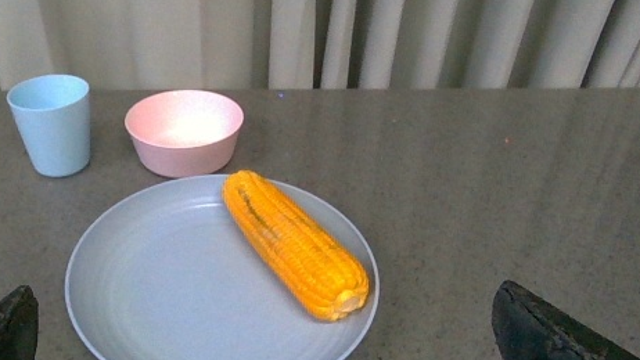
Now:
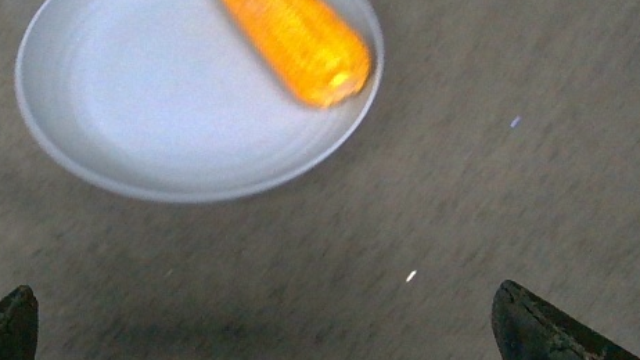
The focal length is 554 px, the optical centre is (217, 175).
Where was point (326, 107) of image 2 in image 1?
[334, 321]
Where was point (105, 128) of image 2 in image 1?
[138, 335]
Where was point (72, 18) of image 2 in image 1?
[112, 239]
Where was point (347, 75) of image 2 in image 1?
[350, 294]
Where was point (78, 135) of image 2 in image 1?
[114, 340]
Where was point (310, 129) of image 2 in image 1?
[322, 340]
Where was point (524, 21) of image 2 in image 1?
[493, 251]
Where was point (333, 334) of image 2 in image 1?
out of view
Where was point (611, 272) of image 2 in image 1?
out of view
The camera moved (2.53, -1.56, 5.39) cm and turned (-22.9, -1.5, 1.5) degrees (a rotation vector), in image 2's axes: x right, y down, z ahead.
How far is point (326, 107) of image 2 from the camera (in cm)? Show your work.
In image 1: (334, 321)
Lens distortion: small
With the camera's turn undone = (334, 321) rotated by (22.9, 1.5, -1.5) degrees = (347, 93)
Parallax in x = 347 - 326 = 21 px
Pixels from centre = 347 - 217 = 130 px
Depth = (focal length * move right - pixels from centre * move ahead) / parallax = (554 * 2.53 - 130 * 5.39) / 21 = (1401.62 - 700.7) / 21 = 700.92 / 21 = 33.4 cm
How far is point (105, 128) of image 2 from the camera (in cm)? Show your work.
In image 1: (138, 335)
Lens distortion: small
With the camera's turn undone = (138, 335) rotated by (22.9, 1.5, -1.5) degrees = (156, 111)
Parallax in x = 156 - 105 = 51 px
Pixels from centre = 156 - 217 = -61 px
Depth = (focal length * move right - pixels from centre * move ahead) / parallax = (554 * 2.53 - (-61) * 5.39) / 51 = (1401.62 - (-328.79)) / 51 = 1730.41 / 51 = 33.9 cm
